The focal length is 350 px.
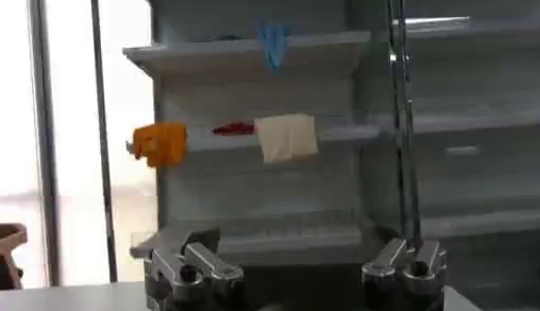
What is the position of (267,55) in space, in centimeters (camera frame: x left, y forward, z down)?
(0.8, 123.2, -34.5)

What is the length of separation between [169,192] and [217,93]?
1.630ft

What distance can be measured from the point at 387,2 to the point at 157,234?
46.24 inches

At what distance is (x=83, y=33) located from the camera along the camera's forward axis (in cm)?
188.1

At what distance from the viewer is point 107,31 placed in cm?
185.6

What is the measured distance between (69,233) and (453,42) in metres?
2.004

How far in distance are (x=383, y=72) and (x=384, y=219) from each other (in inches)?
20.81

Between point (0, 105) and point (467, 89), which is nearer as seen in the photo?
point (467, 89)

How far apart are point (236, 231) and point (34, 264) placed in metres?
1.283

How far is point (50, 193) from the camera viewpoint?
1876 mm

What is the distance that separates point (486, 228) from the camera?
117.9 cm

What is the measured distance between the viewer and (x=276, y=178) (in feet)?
5.158

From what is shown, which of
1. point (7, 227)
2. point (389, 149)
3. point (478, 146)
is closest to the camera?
point (389, 149)

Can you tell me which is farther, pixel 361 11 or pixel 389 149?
pixel 361 11

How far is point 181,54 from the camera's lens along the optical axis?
128.8 centimetres

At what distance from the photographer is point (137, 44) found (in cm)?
180.6

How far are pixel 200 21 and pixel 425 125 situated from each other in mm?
1118

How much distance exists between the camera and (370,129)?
4.019 feet

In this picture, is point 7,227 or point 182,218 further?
point 7,227

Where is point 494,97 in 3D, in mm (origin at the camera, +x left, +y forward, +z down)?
(-1032, 1568, -265)

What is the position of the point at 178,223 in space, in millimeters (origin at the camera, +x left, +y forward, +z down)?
(408, 1579, 300)

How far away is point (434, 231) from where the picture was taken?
1.163 metres

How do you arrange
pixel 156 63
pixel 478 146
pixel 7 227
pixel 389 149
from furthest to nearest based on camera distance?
pixel 7 227 → pixel 478 146 → pixel 156 63 → pixel 389 149
